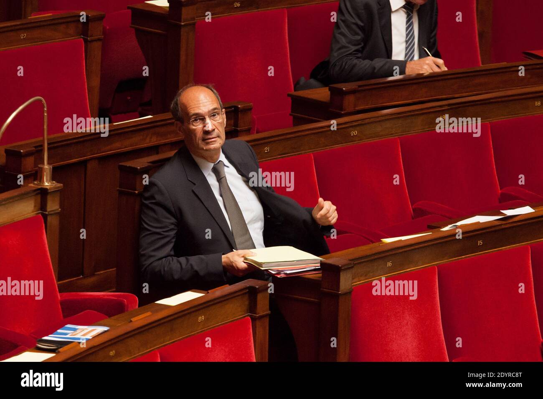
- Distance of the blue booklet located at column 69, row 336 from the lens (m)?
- about 4.44 metres
